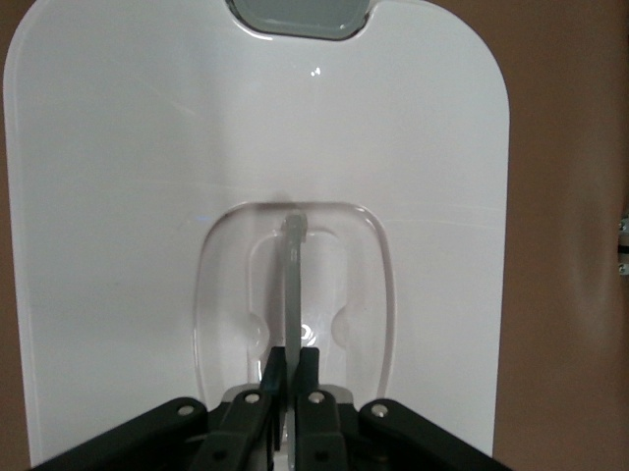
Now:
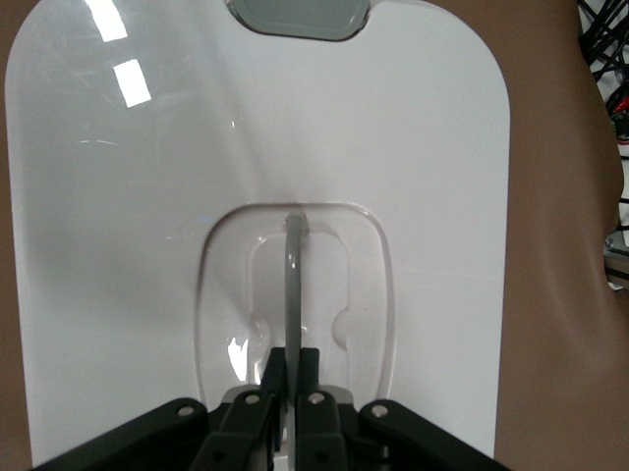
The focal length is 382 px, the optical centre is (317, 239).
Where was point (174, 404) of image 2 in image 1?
on the gripper
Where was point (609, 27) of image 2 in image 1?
out of view
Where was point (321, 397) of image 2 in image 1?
on the gripper
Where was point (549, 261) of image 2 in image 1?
[570, 230]
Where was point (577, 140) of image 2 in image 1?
[614, 122]
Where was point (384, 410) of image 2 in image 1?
on the gripper
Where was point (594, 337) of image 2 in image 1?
[592, 322]
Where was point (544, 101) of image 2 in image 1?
[596, 76]
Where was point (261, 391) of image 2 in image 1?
on the gripper
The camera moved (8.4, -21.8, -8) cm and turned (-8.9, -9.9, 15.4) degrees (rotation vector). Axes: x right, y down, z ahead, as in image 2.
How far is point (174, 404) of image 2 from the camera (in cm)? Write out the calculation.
Same point in image 1: it moves with the camera, so can't triangulate
Depth by eye ≈ 11.2 cm
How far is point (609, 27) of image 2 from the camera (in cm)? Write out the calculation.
Same point in image 1: out of view, so can't triangulate
Depth by eye ≈ 46.7 cm
